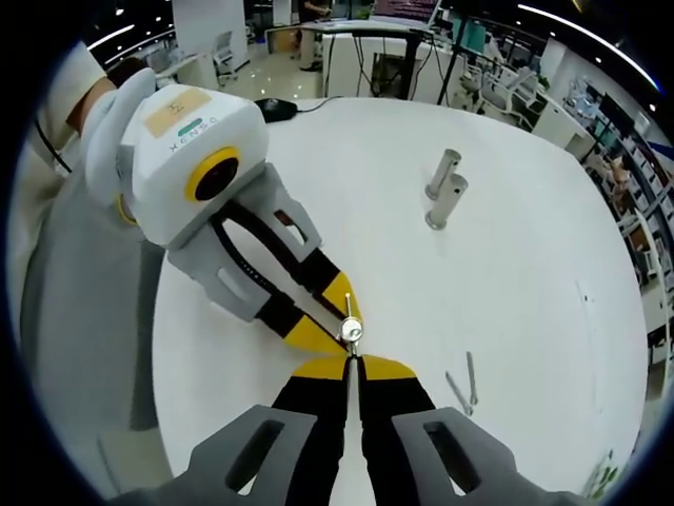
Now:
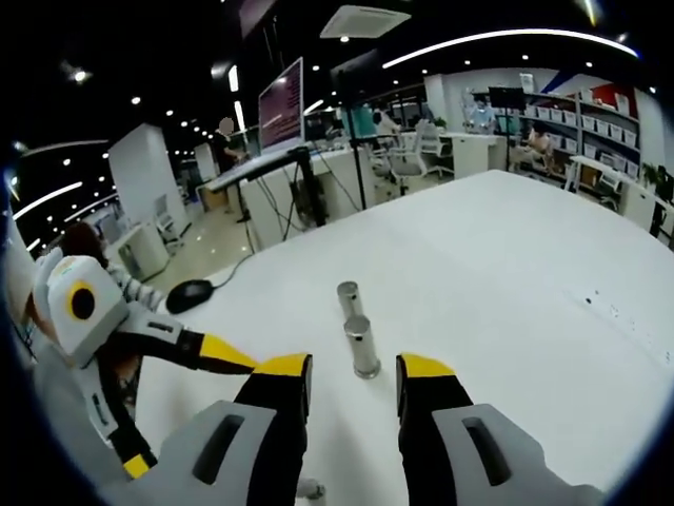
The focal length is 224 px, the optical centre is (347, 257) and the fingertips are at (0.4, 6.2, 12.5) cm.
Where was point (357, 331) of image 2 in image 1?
[459, 185]
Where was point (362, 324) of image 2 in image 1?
[463, 182]
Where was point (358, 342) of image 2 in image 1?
[454, 193]
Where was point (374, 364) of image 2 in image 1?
[443, 221]
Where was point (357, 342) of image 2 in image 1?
[453, 193]
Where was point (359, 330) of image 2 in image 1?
[460, 185]
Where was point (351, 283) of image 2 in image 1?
[455, 152]
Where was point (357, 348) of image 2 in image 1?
[447, 199]
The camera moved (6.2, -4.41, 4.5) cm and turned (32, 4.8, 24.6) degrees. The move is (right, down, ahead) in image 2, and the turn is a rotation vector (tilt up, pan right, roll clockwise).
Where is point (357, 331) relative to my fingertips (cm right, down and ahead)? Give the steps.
In image 1: (459, 185)
Lens distortion: too large to triangulate
Depth by eye ~ 15.3 cm
Right of the camera = (x - centre x) * depth / focal length = (357 - 347) * 15.3 / 224 = 0.7 cm
Down from the camera = (y - centre y) * depth / focal length = (331 - 257) * 15.3 / 224 = 5.1 cm
Offset = (right, down, depth) - fingertips = (0.7, 5.1, 15.3) - (0.4, 6.2, 12.5) = (0.3, -1.1, 2.8) cm
If I closed now, would that point be between the fingertips? no
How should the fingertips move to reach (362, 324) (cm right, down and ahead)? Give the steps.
In image 1: (463, 182)
Lens distortion: too large to triangulate
Depth by eye ~ 15.7 cm
Right of the camera = (x - centre x) * depth / focal length = (362 - 347) * 15.7 / 224 = 1.1 cm
Down from the camera = (y - centre y) * depth / focal length = (324 - 257) * 15.7 / 224 = 4.7 cm
Offset = (right, down, depth) - fingertips = (1.1, 4.7, 15.7) - (0.4, 6.2, 12.5) = (0.7, -1.5, 3.2) cm
If I closed now, would that point be between the fingertips? no
